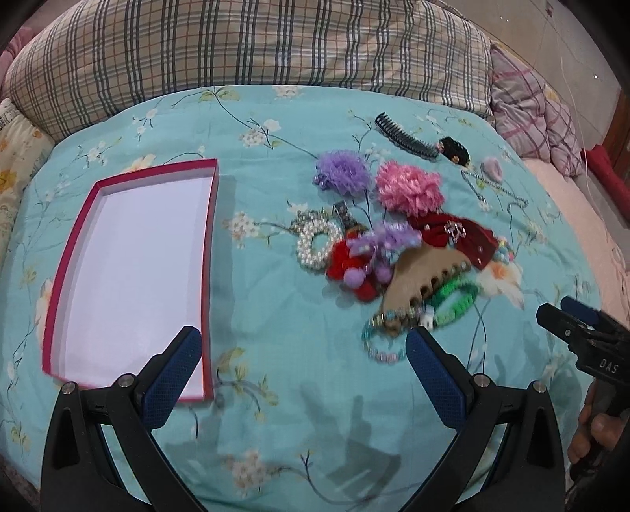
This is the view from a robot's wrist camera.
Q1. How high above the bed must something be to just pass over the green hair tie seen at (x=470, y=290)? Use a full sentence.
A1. The top of the green hair tie seen at (x=470, y=290) is 5.0 cm above the bed.

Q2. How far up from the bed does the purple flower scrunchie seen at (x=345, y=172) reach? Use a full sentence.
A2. In this pose, the height of the purple flower scrunchie seen at (x=345, y=172) is 4.6 cm.

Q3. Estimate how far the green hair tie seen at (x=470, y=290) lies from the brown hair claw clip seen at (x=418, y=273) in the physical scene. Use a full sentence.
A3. The green hair tie seen at (x=470, y=290) lies at a distance from the brown hair claw clip seen at (x=418, y=273) of about 7.1 cm.

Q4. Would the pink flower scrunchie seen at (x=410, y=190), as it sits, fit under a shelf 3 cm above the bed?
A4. no

